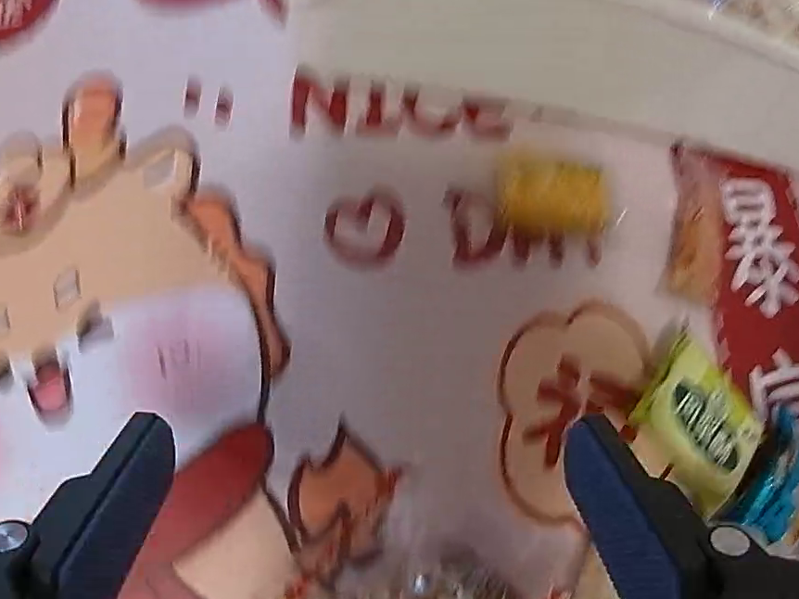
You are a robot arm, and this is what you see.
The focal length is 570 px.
Find the true width of the small yellow candy at (543, 192). Answer in m.
Answer: 0.029
